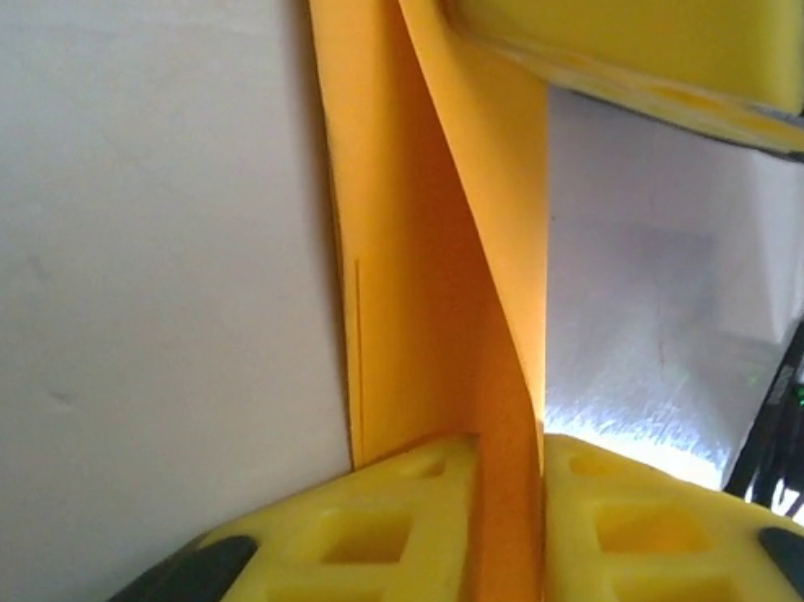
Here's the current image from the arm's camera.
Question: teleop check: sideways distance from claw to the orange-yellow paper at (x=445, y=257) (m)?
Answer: 0.009 meters left

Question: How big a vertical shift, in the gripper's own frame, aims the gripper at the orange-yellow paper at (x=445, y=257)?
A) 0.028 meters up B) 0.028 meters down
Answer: A

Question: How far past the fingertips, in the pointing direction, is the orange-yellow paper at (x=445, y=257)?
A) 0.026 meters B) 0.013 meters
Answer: B

